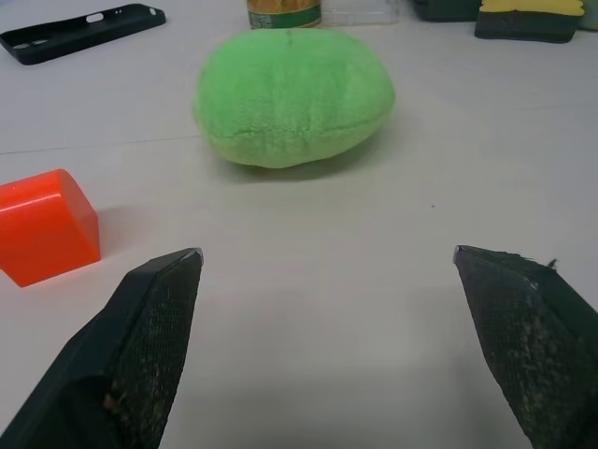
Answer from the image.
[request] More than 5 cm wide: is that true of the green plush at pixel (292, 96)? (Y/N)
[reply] Y
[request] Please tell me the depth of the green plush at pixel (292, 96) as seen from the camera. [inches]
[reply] about 5.9 in
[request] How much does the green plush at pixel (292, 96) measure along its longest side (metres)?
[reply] about 0.093 m
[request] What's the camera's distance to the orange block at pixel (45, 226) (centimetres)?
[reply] about 13.4 cm
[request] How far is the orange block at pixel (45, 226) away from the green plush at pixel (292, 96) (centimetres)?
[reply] about 10.6 cm
